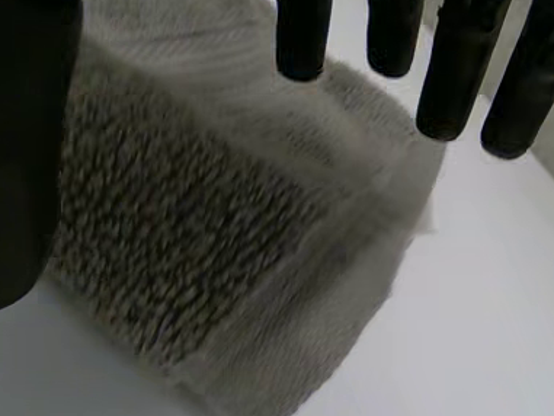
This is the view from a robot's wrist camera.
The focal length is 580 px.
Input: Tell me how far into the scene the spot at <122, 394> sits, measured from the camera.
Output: 4.7 inches
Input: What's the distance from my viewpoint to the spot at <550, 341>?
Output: 11.9 inches
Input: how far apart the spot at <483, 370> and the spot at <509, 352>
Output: 1.3 inches
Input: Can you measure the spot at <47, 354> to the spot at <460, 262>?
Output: 8.5 inches
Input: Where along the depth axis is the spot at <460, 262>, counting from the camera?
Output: 11.0 inches
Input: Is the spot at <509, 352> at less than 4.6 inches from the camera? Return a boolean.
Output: False
